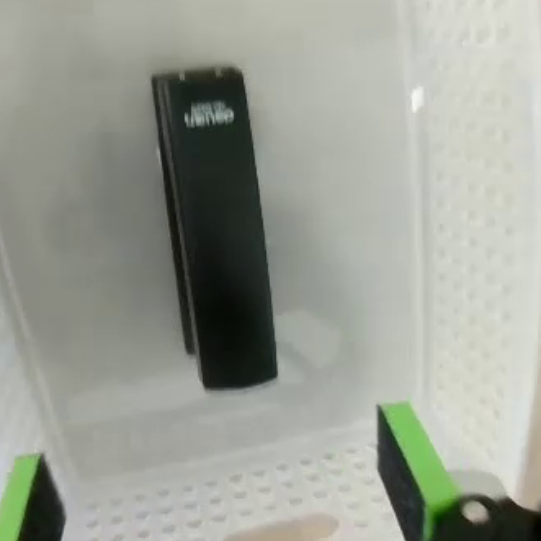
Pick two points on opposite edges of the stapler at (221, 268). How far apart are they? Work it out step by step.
True span: about 11.1 cm
Edges: (196, 69), (237, 388)
Span in pixels = sqrt((237 - 196)^2 + (388 - 69)^2) = 322 px
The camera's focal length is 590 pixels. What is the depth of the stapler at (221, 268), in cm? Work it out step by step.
Distance from the camera = focal length * true span / span in pixels = 590 * 11.1 / 322 = 20.3 cm
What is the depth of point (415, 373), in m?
0.285
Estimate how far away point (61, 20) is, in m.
0.207
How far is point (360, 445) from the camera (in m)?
0.281
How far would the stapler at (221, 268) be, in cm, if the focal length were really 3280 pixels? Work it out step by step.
Distance from the camera = focal length * true span / span in pixels = 3280 * 11.1 / 322 = 113.1 cm
